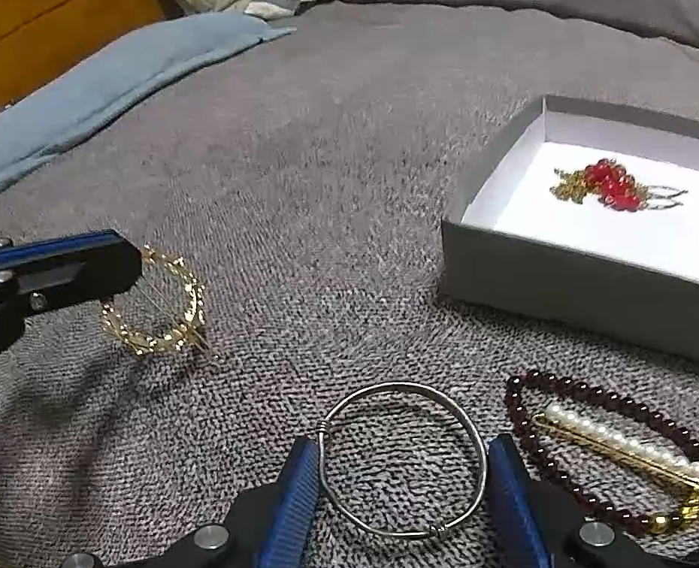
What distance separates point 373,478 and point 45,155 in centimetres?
59.9

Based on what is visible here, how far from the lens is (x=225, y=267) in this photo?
0.214 metres

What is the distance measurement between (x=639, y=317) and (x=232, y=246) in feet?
0.610

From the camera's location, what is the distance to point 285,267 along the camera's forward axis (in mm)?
208

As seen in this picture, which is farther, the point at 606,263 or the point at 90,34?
the point at 90,34

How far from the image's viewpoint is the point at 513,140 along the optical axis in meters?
0.238

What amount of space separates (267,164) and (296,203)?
0.082 m

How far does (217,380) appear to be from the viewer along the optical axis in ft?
0.532

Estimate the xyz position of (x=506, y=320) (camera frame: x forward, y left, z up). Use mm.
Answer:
(166, -58, -13)

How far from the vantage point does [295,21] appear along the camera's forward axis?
2.758 feet

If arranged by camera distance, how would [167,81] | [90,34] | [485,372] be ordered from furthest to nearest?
1. [90,34]
2. [167,81]
3. [485,372]

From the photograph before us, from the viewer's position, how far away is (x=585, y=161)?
0.261m

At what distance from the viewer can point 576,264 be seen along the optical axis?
0.137m

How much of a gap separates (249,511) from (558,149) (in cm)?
28.7

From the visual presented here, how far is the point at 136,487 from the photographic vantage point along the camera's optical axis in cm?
14.0

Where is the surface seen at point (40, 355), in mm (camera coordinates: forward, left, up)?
(205, 166, -32)

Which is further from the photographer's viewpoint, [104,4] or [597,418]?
[104,4]

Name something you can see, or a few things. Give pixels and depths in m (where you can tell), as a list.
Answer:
- grey box [631, 295]: 0.131 m
- silver bangle [406, 460]
- pearl clip [612, 445]: 0.115 m
